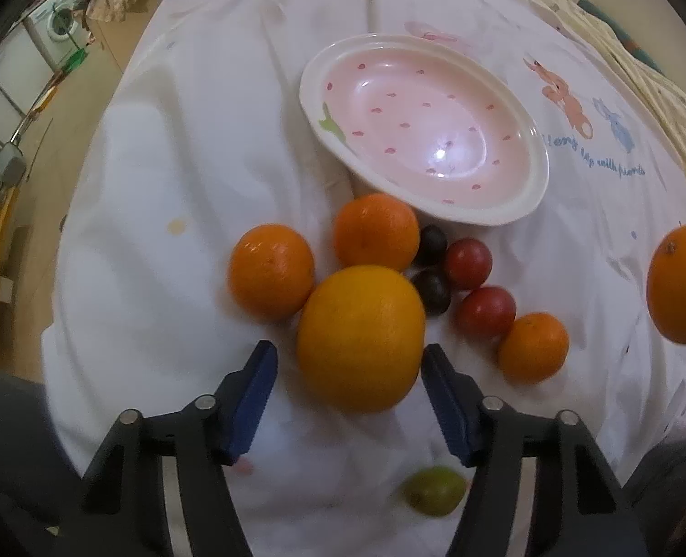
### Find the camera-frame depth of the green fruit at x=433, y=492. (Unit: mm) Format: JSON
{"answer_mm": 98}

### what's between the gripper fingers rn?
a large orange fruit

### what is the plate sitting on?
The plate is on a white cloth with printed pictures.

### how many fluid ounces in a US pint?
16 fluid ounces

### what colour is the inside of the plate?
It's pink with small darker pink or red marks.

